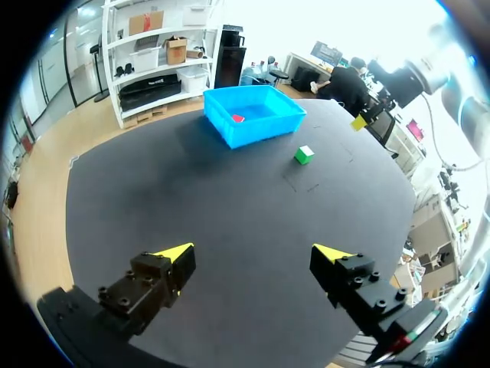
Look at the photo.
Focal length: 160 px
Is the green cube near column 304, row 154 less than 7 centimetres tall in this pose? yes
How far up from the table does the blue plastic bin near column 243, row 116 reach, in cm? 7.2 centimetres
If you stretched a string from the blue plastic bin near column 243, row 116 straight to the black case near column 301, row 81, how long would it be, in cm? 260.0 centimetres
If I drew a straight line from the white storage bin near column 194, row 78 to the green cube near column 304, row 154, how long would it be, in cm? 165.3 centimetres
